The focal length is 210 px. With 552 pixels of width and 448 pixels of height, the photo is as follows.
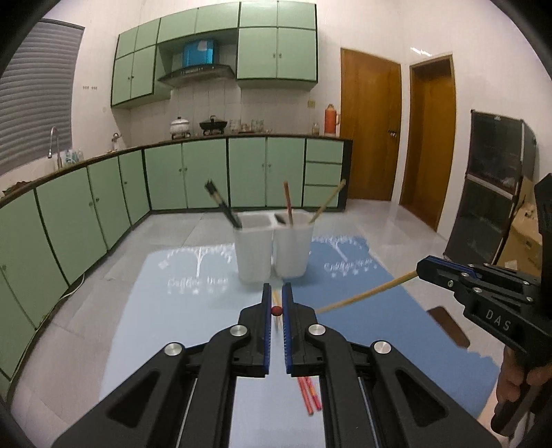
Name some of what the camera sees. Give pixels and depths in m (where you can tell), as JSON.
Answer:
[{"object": "blue placemats", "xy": [166, 310], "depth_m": 0.332}, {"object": "white two-compartment plastic holder", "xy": [267, 251], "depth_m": 0.393}, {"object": "pale wooden chopstick", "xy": [365, 295]}]

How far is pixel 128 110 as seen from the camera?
75.73 inches

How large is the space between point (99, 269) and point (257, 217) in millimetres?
1513

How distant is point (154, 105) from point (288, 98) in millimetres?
1695

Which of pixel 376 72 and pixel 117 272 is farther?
pixel 376 72

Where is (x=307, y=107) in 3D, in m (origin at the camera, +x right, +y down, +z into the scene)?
(0.366, -1.480, 2.133)

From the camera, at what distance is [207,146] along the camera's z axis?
71.78 inches

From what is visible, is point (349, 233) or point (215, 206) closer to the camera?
point (349, 233)

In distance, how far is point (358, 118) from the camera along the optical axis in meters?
2.193

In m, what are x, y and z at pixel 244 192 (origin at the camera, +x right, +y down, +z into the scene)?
(-0.308, -0.420, 2.056)

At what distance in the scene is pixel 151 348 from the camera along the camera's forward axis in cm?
25.5

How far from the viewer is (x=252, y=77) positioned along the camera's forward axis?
1.602 meters

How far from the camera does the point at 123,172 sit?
1506mm

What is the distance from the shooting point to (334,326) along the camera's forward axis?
318 millimetres

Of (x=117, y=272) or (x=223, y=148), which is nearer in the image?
(x=117, y=272)

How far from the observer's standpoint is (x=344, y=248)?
0.540m

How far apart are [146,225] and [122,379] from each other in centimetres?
199.3

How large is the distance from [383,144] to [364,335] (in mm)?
2763
